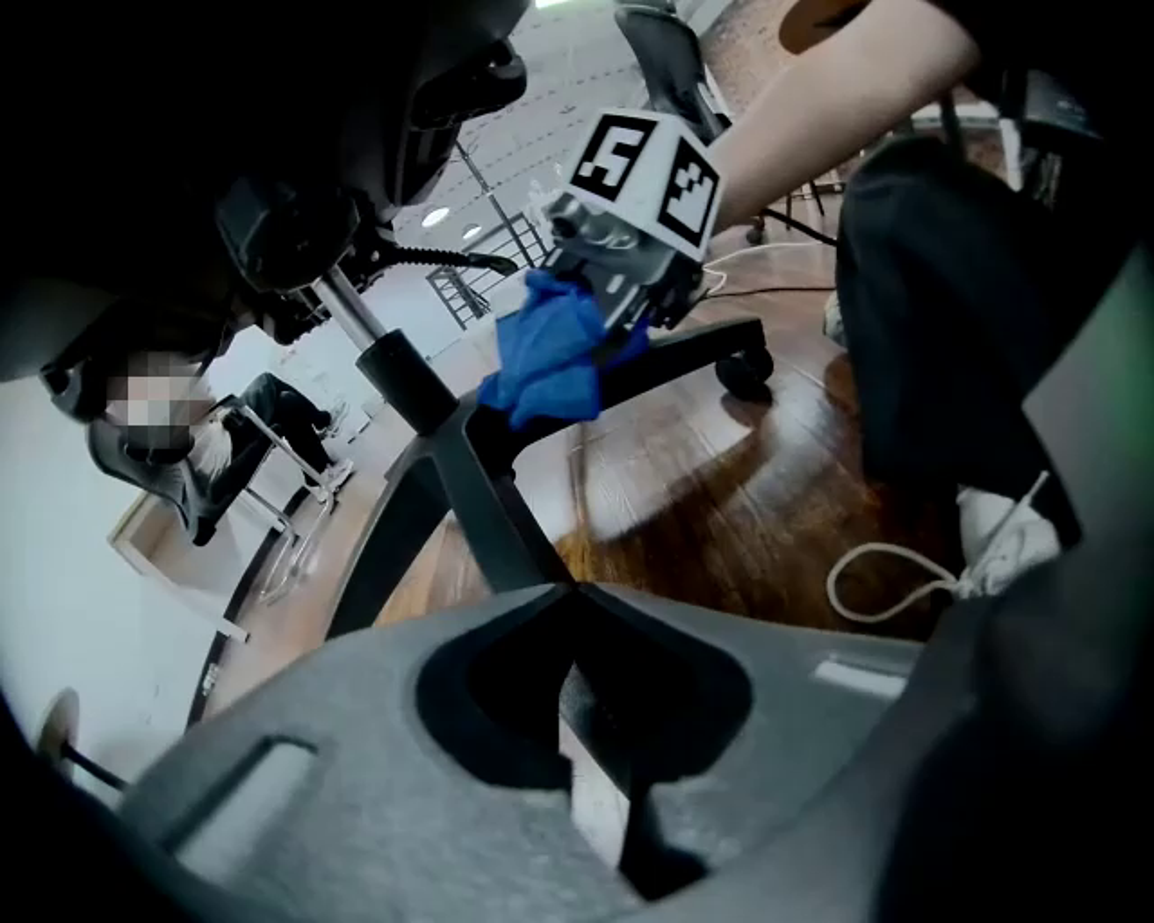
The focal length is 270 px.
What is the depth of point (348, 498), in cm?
92.8
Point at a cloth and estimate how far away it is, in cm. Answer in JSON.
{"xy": [547, 345], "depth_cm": 15.8}
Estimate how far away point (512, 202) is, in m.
2.427
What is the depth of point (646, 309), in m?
0.174
